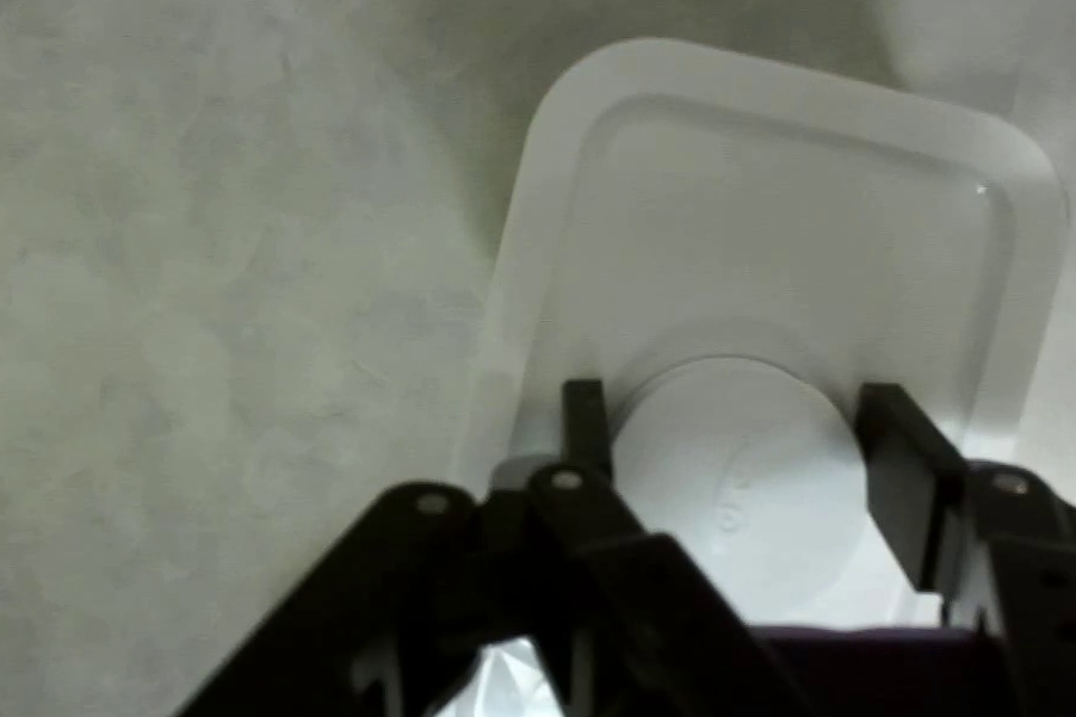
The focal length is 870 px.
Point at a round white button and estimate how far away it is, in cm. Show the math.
Position in the image: (741, 476)
Opposite edges: (654, 384), (848, 566)
Size in pixels = √((848 - 654)² + (566 - 384)²) = 266 px
Real size ≈ 5.1 cm
Distance = focal length × real size / size in pixels = 870 × 5.1 / 266 = 16.7 cm
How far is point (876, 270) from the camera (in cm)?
17.5
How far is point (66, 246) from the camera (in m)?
0.46
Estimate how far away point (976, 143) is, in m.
0.17
